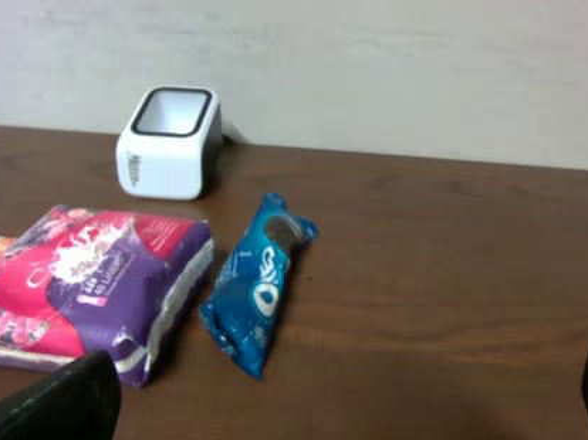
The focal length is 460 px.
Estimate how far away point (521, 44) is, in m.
0.522
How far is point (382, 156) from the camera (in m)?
0.594
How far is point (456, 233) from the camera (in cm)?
45.0
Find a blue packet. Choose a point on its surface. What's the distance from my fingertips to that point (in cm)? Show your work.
Where the fingertips would meet: at (341, 388), depth ≈ 9.5 cm
Blue packet: at (237, 312), depth ≈ 29.7 cm
Forward = object depth - fingertip depth = 29.7 - 9.5 = 20.2 cm
Right of the fingertips ≈ -6.7 cm
Down from the fingertips ≈ 2.5 cm
Total distance = sqrt(forward^2 + right^2 + down^2) = sqrt(20.2^2 + (-6.7)^2 + 2.5^2) = 21.4 cm
